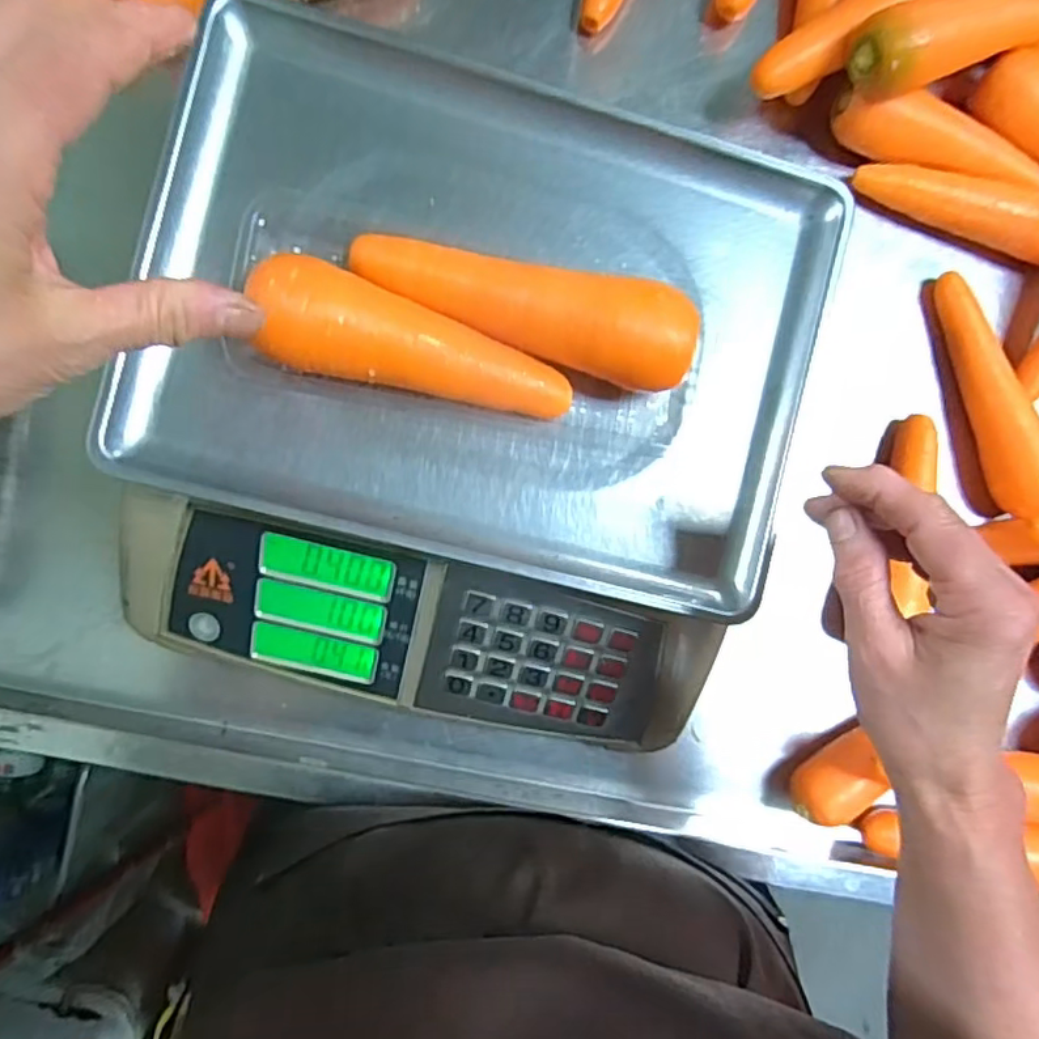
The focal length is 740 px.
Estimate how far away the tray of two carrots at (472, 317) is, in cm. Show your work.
Opposite edges: (244, 287), (691, 366)
Physical span: about 21.9 cm
Span in the image = sqrt((691 - 244)^2 + (366 - 287)^2) = 454 px
Distance = focal length * physical span / span in the image = 740 * 21.9 / 454 = 35.7 cm
